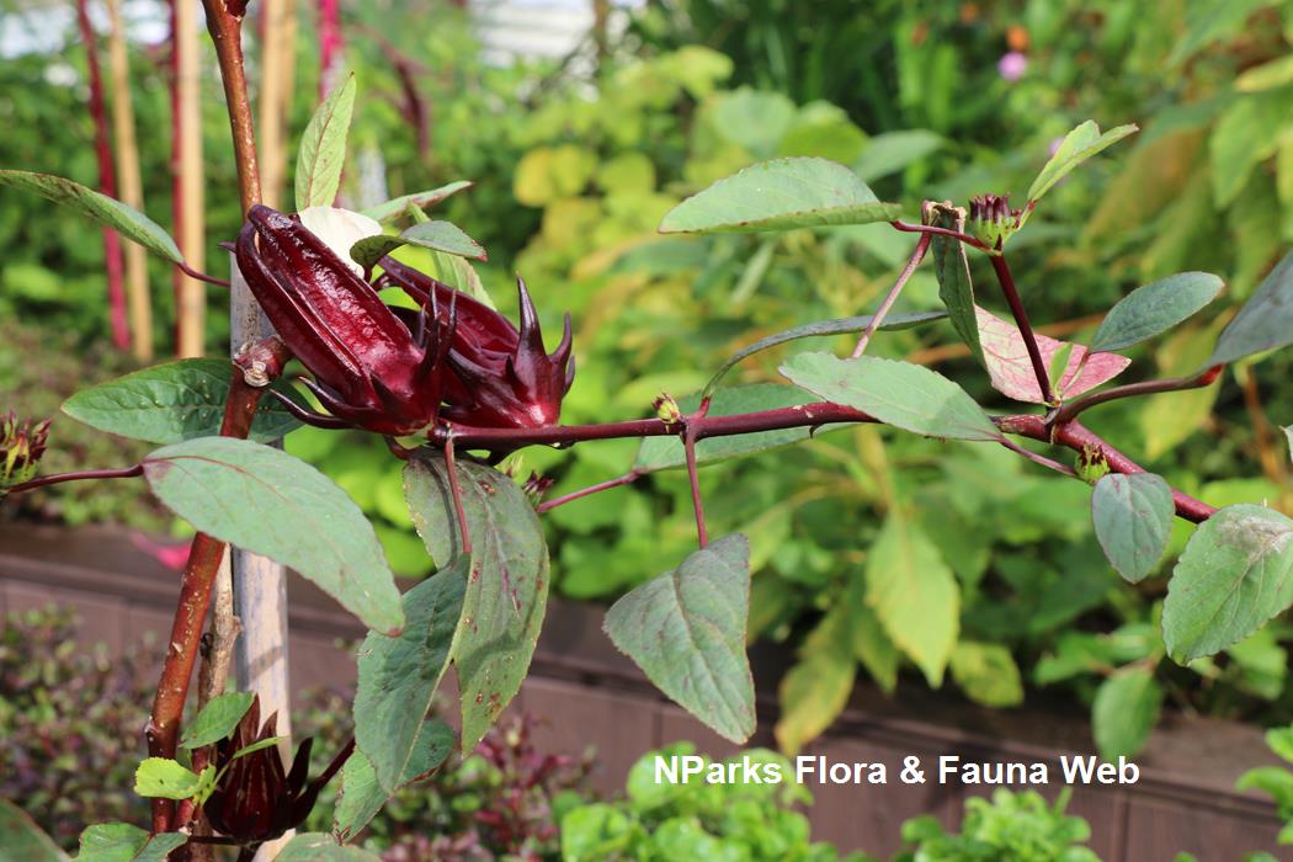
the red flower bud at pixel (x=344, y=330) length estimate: 5.0 cm.
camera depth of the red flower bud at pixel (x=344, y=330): 34.2 cm.
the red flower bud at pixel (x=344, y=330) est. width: 2.6 cm.
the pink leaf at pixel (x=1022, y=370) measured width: 1.4 cm.
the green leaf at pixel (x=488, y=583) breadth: 2.0 cm.
